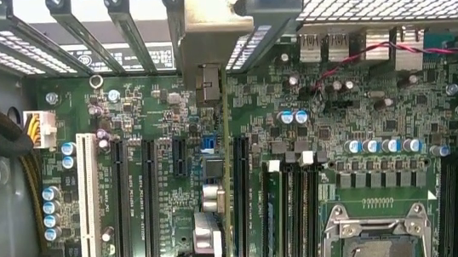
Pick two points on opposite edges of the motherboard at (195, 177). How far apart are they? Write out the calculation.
True size ≈ 27.5 cm
Opposite edges: (43, 165), (440, 198)
Apparent size = √((440 - 43)² + (198 - 165)²) = 398 px
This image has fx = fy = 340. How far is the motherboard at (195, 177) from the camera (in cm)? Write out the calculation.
Depth = focal length × true size / apparent size = 340 × 27.5 / 398 = 23.5 cm
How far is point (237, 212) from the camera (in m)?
0.23
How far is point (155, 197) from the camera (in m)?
0.23
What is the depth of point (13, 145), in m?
0.17
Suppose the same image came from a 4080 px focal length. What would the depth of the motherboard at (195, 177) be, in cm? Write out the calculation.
Depth = focal length × true size / apparent size = 4080 × 27.5 / 398 = 281.9 cm
